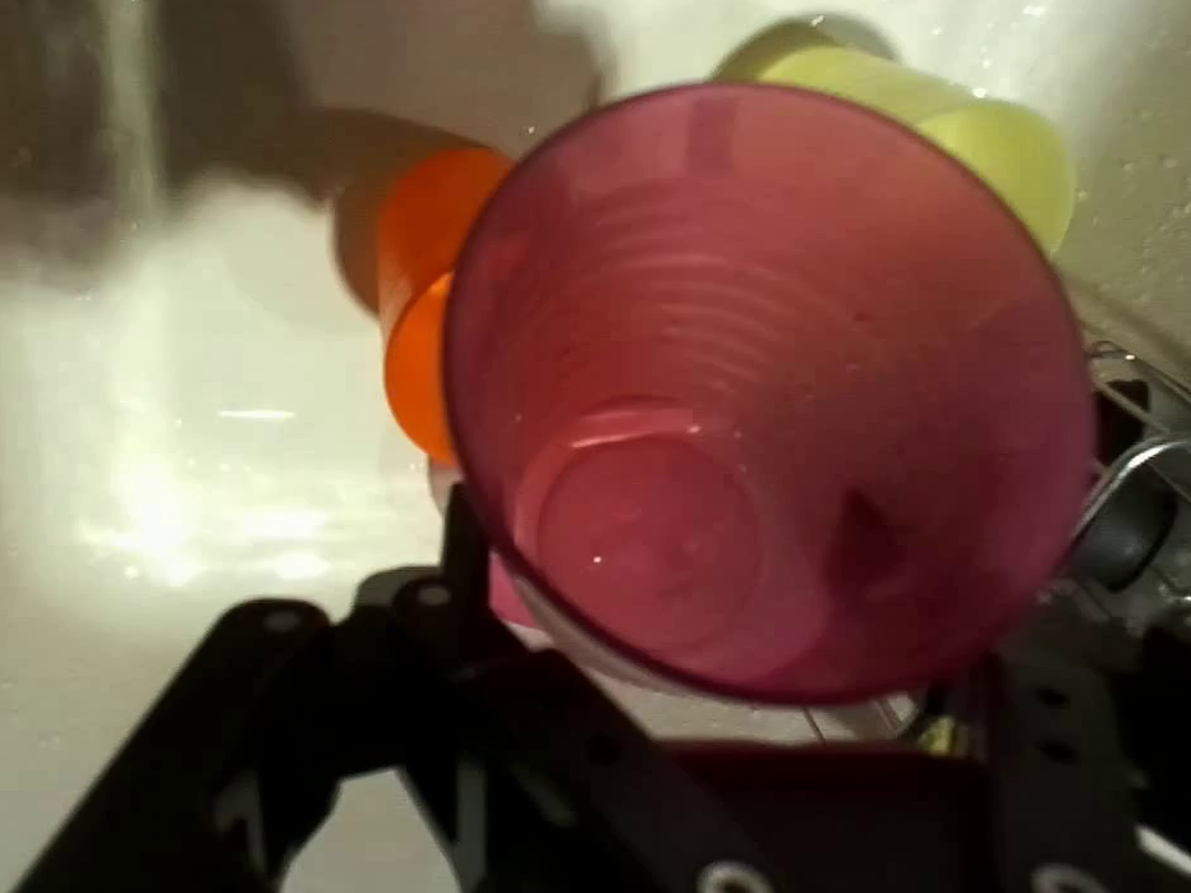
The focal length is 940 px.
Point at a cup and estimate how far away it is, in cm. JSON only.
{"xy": [996, 134], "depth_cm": 24.0}
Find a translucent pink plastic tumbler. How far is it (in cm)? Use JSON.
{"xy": [769, 390], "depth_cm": 16.5}
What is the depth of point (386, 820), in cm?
36.6
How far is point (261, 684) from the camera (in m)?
0.10
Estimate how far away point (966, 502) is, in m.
0.13
